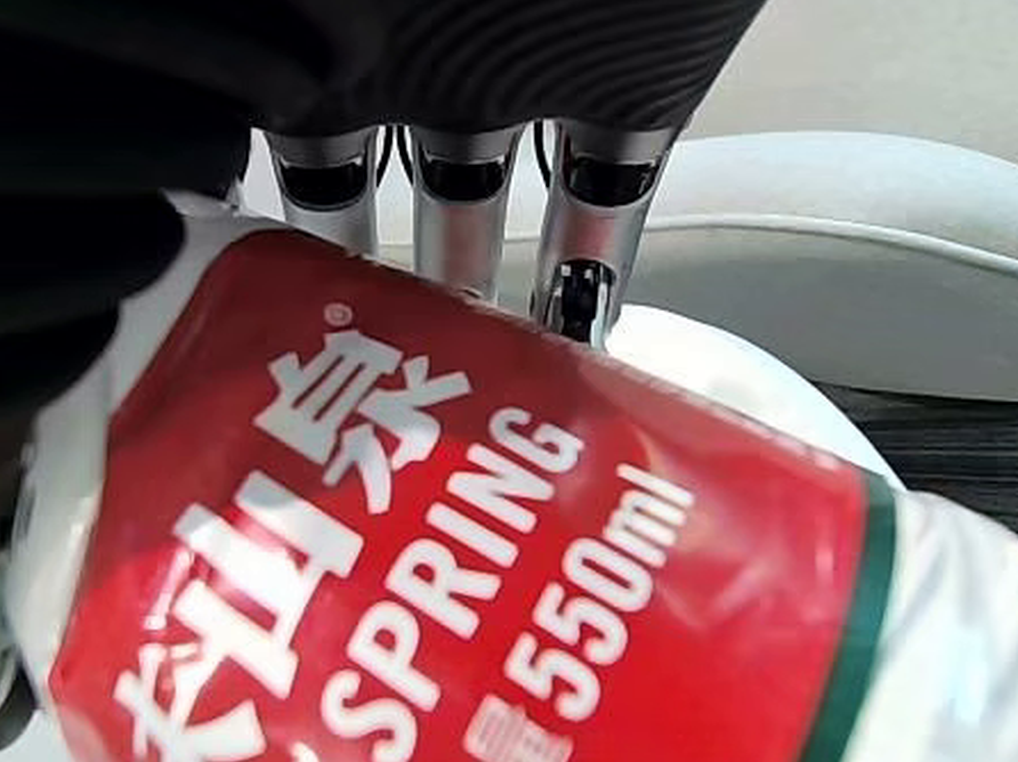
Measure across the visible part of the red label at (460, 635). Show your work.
Physical size ≈ 7.0 cm
Edges: (104, 504), (798, 760)
Apparent size = √((798 − 104)² + (760 − 504)²) = 740 px
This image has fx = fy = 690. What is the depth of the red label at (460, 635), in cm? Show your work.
Depth = focal length × physical size / apparent size = 690 × 7.0 / 740 = 6.5 cm
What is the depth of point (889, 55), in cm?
41.6
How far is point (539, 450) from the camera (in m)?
0.074
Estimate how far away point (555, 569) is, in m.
0.067
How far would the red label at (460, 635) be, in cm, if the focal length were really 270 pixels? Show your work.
Depth = focal length × physical size / apparent size = 270 × 7.0 / 740 = 2.6 cm
